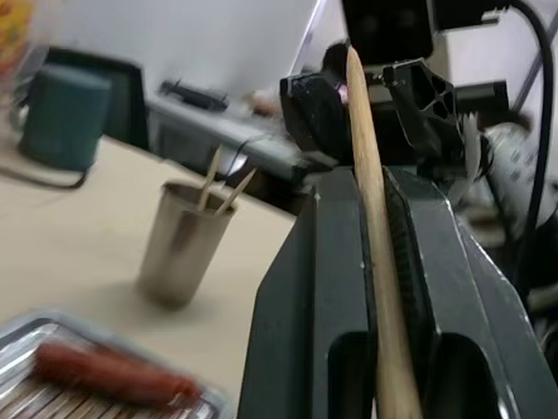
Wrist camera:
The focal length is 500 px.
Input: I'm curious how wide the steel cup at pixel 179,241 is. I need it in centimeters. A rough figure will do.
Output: Maybe 5 cm.
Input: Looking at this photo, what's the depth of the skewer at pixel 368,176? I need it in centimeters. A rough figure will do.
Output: It's 9 cm away.
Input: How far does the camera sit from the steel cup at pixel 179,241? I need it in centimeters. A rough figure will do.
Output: Estimated at 40 cm.
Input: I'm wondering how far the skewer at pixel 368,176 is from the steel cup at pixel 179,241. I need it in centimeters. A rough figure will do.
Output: Looks like 33 cm.
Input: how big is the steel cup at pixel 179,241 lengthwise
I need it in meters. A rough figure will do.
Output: close to 0.09 m
